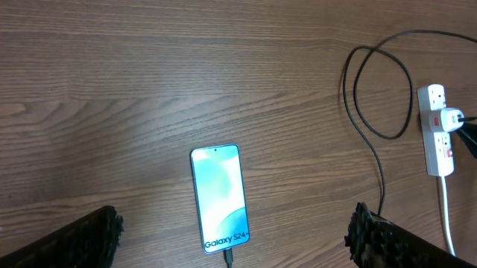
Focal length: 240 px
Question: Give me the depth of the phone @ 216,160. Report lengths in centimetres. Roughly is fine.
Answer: 37

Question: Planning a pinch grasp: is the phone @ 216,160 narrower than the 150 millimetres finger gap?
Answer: Yes

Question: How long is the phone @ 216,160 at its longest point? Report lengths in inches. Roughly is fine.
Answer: 6

